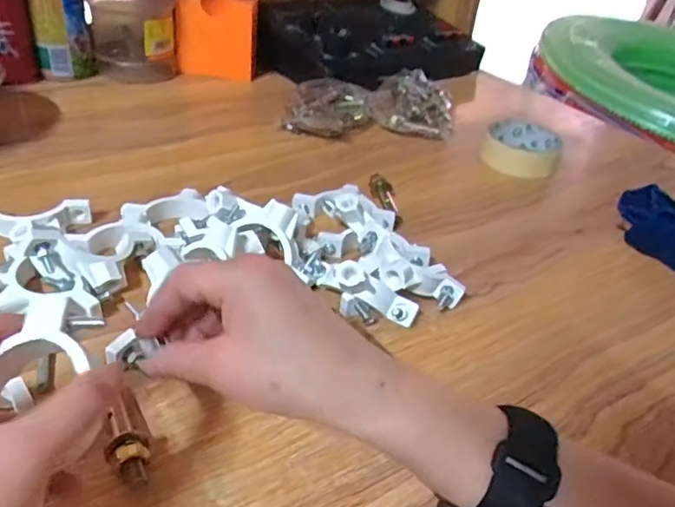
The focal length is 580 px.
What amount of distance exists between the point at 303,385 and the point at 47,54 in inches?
24.42

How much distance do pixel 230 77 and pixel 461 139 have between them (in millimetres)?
412

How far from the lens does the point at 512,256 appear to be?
49.8 cm

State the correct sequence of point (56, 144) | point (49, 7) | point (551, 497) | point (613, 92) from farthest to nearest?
1. point (613, 92)
2. point (49, 7)
3. point (56, 144)
4. point (551, 497)

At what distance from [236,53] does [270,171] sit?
0.847 ft

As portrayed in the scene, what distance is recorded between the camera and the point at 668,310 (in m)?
0.46

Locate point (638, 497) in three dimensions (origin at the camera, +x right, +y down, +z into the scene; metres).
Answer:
(0.127, 0.103, 0.244)

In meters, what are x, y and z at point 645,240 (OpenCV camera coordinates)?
(0.284, -0.012, 0.530)

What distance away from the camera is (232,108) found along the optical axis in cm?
70.0

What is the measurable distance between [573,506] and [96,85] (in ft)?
2.27

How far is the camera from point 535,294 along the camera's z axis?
463 mm

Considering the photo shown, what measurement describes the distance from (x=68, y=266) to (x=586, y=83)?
2.793 feet

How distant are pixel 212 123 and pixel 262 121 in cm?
5.6

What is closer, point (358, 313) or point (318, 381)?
point (318, 381)

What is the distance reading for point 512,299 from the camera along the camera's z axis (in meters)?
0.45

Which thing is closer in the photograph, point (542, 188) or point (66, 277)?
point (66, 277)

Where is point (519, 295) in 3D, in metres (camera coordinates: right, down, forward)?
(0.145, 0.034, 0.459)

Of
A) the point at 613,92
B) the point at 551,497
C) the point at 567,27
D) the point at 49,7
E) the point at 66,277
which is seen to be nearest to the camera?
the point at 551,497

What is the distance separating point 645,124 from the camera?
0.85 metres

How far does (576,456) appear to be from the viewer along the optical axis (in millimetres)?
251

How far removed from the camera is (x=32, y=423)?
198 mm

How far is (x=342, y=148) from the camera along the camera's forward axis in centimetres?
62.2

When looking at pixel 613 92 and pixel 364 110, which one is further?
pixel 613 92
